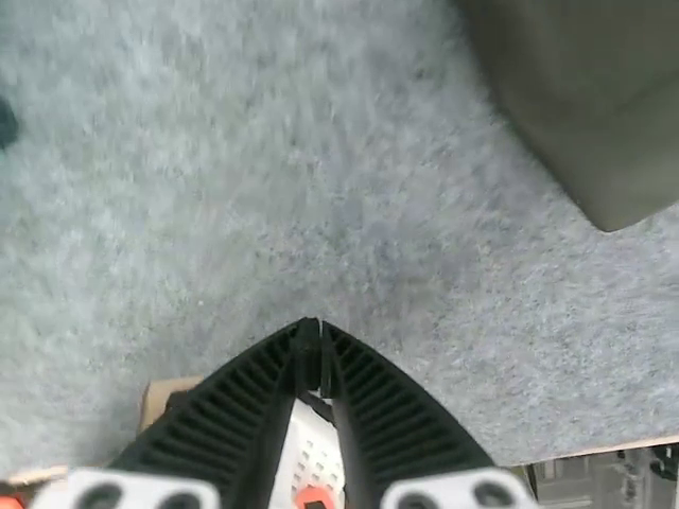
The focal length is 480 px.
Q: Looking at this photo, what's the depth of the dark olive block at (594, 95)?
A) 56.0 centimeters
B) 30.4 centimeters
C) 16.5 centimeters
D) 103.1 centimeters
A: C) 16.5 centimeters
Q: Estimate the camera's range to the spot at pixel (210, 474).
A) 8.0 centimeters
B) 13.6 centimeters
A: A) 8.0 centimeters
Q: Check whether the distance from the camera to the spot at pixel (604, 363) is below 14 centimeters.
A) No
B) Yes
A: A) No
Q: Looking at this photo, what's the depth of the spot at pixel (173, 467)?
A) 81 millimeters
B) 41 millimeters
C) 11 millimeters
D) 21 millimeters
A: A) 81 millimeters
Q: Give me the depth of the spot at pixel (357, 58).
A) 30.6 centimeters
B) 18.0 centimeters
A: B) 18.0 centimeters
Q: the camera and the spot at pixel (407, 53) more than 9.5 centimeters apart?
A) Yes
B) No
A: A) Yes
